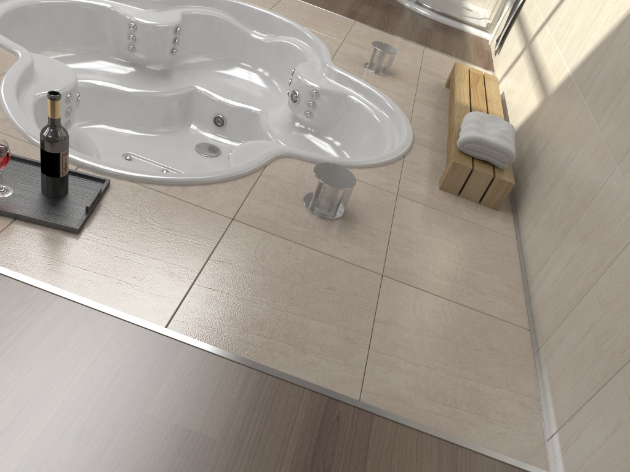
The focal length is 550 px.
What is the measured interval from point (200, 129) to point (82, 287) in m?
2.09

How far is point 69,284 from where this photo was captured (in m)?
1.33

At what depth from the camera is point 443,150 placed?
253 cm

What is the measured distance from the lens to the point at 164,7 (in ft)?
9.83

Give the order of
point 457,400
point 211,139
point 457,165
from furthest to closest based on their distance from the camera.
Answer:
point 211,139, point 457,165, point 457,400

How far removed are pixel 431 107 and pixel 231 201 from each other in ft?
5.04

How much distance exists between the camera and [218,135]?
3.26 m

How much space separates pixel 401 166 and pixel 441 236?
447 mm

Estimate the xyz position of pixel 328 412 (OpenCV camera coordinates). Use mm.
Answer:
(31, 409, 1263)

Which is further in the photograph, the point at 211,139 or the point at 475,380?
the point at 211,139

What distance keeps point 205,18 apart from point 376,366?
2534mm

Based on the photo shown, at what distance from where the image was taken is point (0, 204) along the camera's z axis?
1456 mm

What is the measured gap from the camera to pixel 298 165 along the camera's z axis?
81.2 inches

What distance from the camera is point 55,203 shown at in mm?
1521

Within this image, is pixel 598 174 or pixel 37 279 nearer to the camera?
pixel 37 279

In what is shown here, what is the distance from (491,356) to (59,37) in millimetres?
2623

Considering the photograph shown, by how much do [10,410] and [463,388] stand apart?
1056 mm

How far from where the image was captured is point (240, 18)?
3.31m

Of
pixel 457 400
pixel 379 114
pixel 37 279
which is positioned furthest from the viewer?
pixel 379 114

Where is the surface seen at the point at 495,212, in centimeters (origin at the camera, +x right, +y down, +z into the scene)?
(73, -9, 222)

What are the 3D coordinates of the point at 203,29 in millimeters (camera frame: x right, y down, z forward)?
(-658, -1227, 3234)

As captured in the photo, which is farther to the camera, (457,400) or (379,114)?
(379,114)

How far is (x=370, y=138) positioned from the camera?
2797 mm
